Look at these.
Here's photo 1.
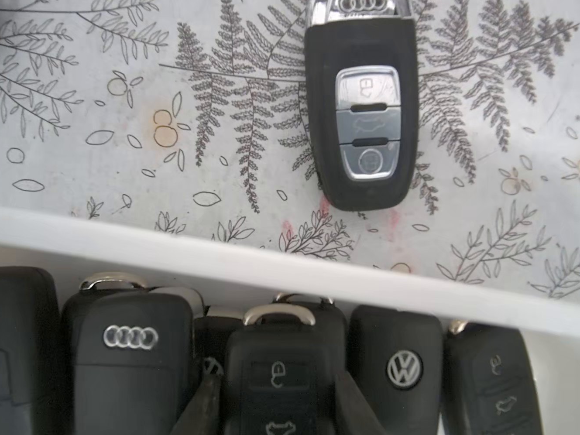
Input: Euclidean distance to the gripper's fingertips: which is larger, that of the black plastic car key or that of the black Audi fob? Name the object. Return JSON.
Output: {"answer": "black Audi fob"}
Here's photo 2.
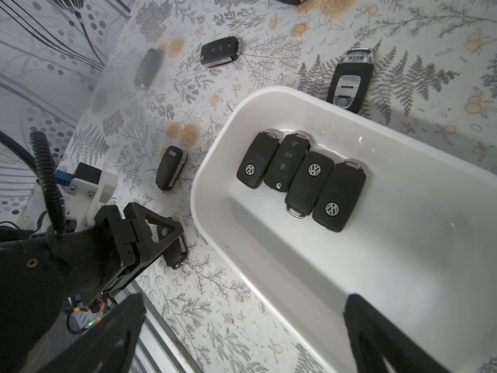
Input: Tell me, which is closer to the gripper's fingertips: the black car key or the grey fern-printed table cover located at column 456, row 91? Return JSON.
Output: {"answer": "black car key"}
